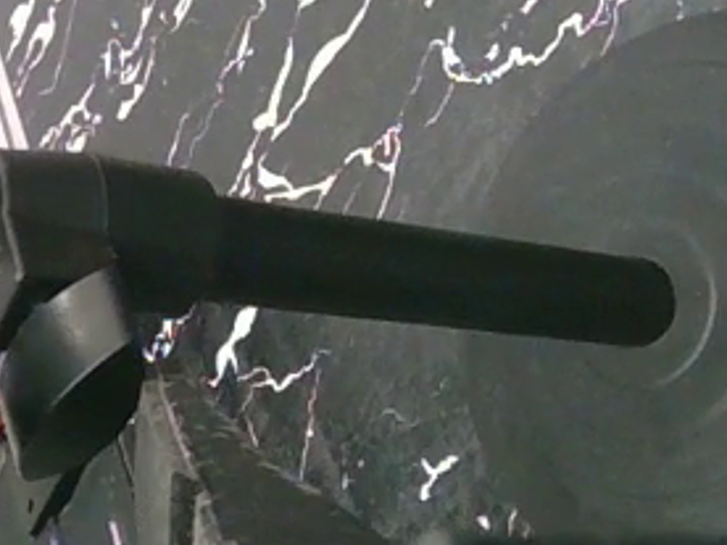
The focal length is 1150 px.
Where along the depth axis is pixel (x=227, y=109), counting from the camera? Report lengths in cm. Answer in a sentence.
The distance from the camera to pixel (x=227, y=109) is 39.6 cm.
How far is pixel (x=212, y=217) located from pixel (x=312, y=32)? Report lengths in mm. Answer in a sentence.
The Euclidean distance from pixel (x=212, y=217) to pixel (x=312, y=32) measures 211 mm.
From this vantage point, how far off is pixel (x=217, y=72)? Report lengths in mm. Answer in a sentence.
Measured from the camera, pixel (x=217, y=72) is 406 mm away.
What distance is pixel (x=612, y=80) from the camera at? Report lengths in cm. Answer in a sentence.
In camera coordinates, pixel (x=612, y=80) has a depth of 25.1 cm.
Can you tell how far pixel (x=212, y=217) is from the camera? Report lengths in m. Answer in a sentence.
The distance from the camera to pixel (x=212, y=217) is 0.162 m.
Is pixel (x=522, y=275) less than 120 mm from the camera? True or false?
false
